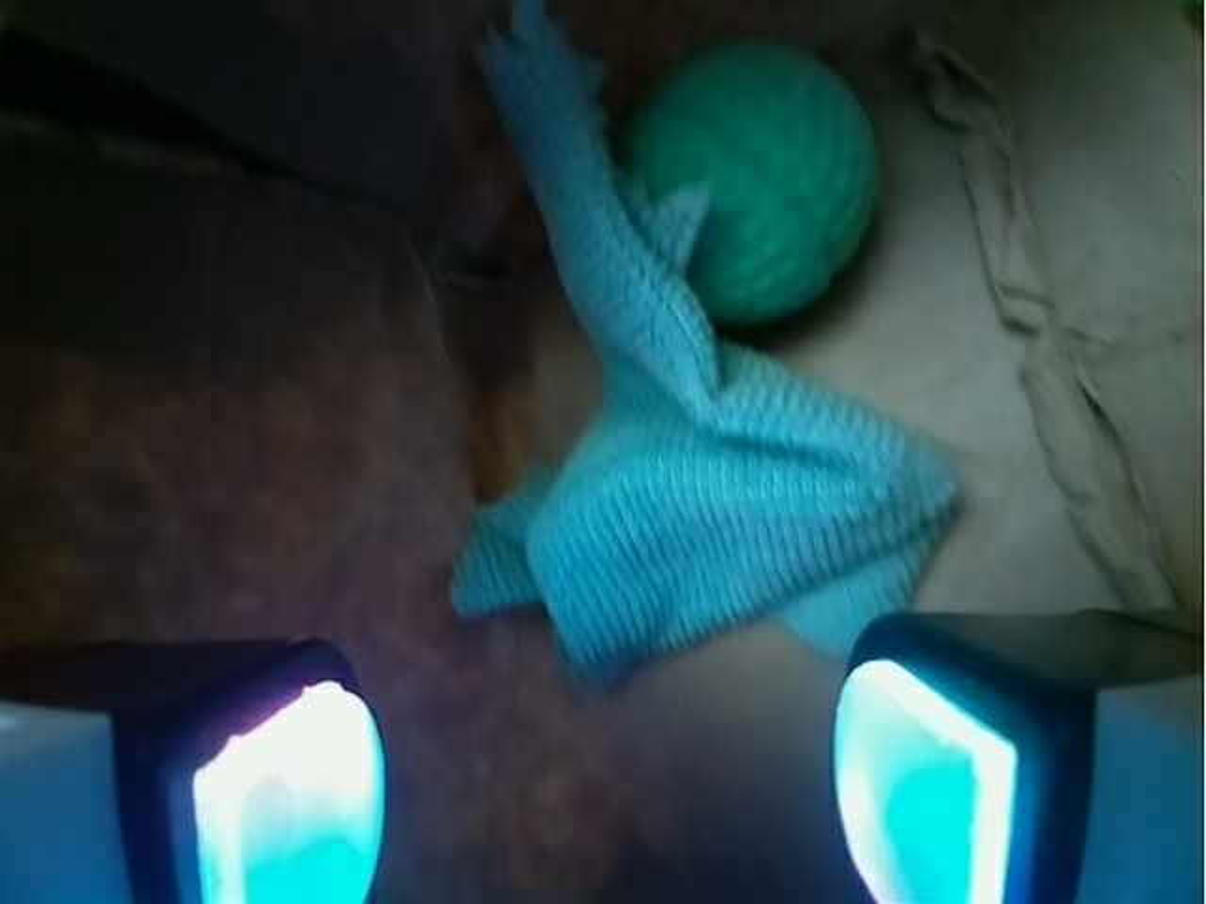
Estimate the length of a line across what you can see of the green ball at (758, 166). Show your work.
True span ≈ 4.0 cm
Edge pixels: (692, 58), (829, 283)
Span in the image = √((829 − 692)² + (283 − 58)²) = 263 px
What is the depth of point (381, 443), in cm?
10.7
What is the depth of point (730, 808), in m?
0.110
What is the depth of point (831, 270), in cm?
9.5
